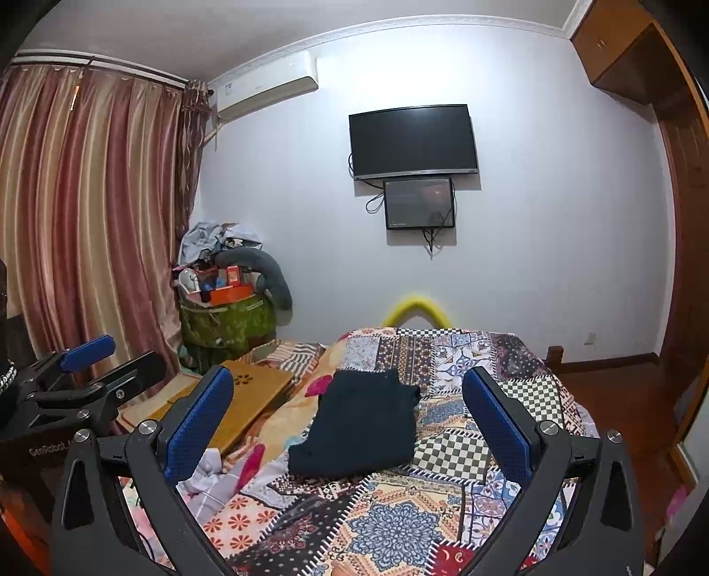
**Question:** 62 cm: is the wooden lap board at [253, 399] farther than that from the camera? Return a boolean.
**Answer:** True

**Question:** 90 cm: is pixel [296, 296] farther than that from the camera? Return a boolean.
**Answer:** True

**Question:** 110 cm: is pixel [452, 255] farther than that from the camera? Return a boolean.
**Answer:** True

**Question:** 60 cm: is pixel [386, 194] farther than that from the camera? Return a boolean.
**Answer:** True

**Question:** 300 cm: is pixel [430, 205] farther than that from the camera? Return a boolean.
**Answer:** False

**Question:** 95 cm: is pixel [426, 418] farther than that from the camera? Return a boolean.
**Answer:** False

